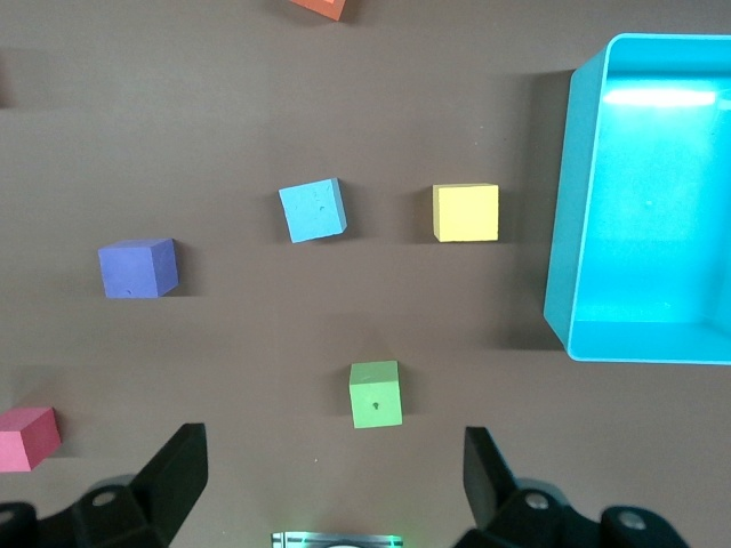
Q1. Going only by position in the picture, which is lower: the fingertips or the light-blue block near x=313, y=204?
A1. the fingertips

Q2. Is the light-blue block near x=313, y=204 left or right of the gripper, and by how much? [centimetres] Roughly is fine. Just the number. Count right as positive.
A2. -5

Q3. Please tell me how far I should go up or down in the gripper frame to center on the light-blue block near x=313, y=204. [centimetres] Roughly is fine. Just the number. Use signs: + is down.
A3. -10

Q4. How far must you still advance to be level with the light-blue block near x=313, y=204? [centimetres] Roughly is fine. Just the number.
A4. 33

